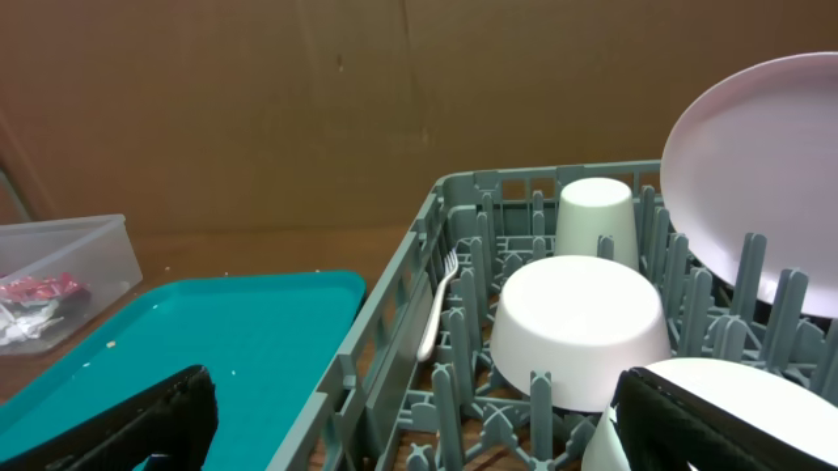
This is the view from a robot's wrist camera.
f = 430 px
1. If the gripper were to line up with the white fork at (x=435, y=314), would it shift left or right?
My answer: right.
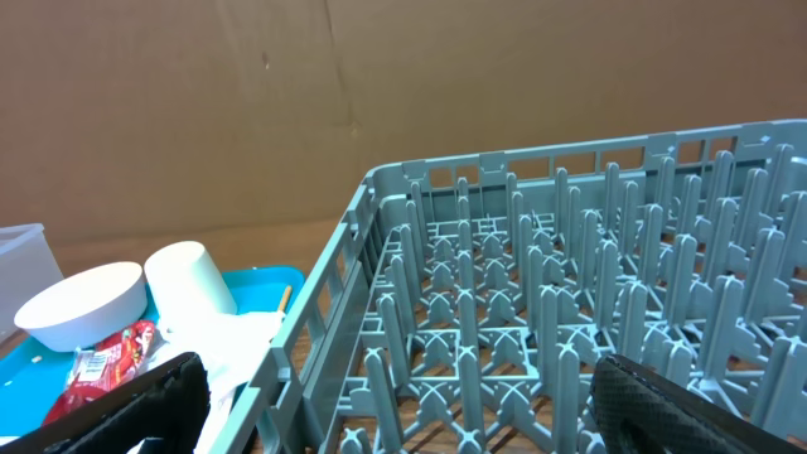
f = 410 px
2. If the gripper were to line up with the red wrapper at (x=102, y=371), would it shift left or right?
My answer: left.
